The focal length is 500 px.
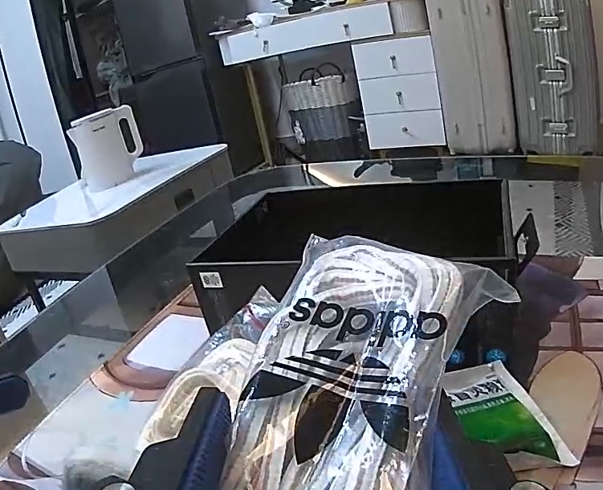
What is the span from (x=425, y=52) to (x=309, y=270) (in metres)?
1.946

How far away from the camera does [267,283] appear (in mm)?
258

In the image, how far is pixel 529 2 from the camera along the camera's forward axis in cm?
154.2

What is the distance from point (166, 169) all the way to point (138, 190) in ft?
0.542

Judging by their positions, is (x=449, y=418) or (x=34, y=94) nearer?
(x=449, y=418)

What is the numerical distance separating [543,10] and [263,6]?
146.9 cm

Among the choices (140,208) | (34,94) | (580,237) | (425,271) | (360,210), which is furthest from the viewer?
(34,94)

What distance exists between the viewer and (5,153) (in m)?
1.834

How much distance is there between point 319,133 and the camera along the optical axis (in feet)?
7.504

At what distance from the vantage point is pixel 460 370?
21.9 centimetres

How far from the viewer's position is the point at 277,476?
102 millimetres

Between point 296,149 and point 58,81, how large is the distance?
5.508 ft

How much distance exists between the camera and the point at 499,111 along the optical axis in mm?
1806

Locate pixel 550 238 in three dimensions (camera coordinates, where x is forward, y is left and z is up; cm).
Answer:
(38.6, -21.3, 0.9)

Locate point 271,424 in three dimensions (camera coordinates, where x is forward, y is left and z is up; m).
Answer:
(0.111, 0.007, -0.042)

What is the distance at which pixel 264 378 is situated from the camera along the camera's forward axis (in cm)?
12.1

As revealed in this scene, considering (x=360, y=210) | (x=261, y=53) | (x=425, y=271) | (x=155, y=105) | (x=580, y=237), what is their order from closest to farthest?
(x=425, y=271), (x=360, y=210), (x=580, y=237), (x=261, y=53), (x=155, y=105)

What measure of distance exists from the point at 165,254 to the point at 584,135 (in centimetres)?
174.6

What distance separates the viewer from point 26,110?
2995mm

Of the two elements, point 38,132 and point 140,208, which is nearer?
point 140,208

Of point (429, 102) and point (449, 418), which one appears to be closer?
point (449, 418)

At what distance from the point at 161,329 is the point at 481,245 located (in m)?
0.243

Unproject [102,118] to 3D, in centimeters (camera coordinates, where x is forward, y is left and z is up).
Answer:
(132.2, 57.8, 37.3)
